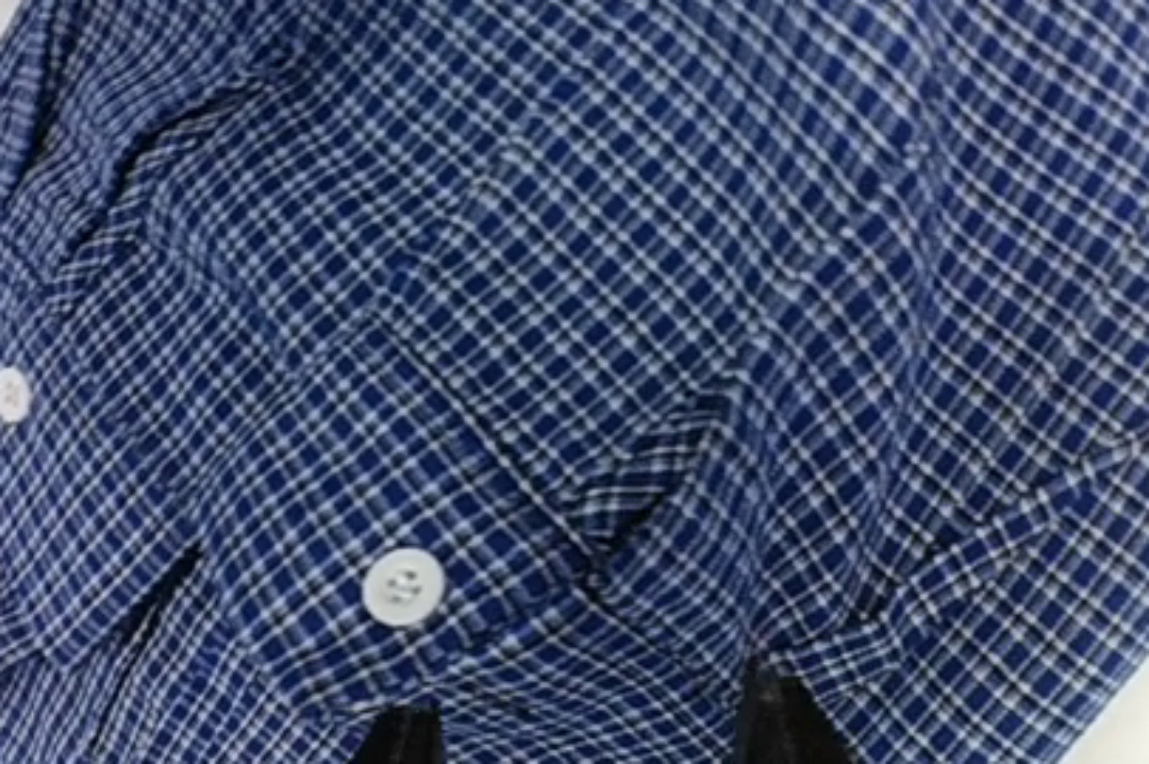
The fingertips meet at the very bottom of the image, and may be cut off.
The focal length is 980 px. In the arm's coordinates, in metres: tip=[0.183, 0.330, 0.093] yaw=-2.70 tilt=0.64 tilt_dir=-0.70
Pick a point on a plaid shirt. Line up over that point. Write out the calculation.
Plaid shirt: at (788, 205)
Spot straight below the gripper: (656, 635)
Gap right in the picture ≈ 0.020 m
Gap up in the picture ≈ 0.066 m
Picture right, in the arm's axes = (cos(yaw), sin(yaw)) = (cos(-2.70), sin(-2.70)) = (-0.904, -0.427)
Picture up, in the arm's axes = (-sin(yaw), cos(yaw)) = (0.427, -0.904)
Move = gap right * picture right + gap up * picture up = 0.020 * (-0.904, -0.427) + 0.066 * (0.427, -0.904) = (0.010, -0.068) m
Target = tip + move = (0.183, 0.330) + (0.010, -0.068) = (0.193, 0.262) m
Distance to move = sqrt(0.010^2 + (-0.068)^2) = 0.069 m
Lined up before moving (within 0.02 m)? 0.069 >= 0.02, so no
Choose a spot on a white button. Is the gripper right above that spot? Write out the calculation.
White button: at (403, 587)
Spot straight below the gripper: (656, 635)
Gap right in the picture ≈ -0.037 m
Gap up in the picture ≈ 0.008 m
Picture right, in the arm's axes = (cos(yaw), sin(yaw)) = (cos(-2.70), sin(-2.70)) = (-0.904, -0.427)
Picture up, in the arm's axes = (-sin(yaw), cos(yaw)) = (0.427, -0.904)
Move = gap right * picture right + gap up * picture up = -0.037 * (-0.904, -0.427) + 0.008 * (0.427, -0.904) = (0.037, 0.009) m
Target = tip + move = (0.183, 0.330) + (0.037, 0.009) = (0.220, 0.339) m
Distance to move = sqrt(0.037^2 + 0.009^2) = 0.038 m
Lined up (within 0.02 m)? 0.038 >= 0.02, so no
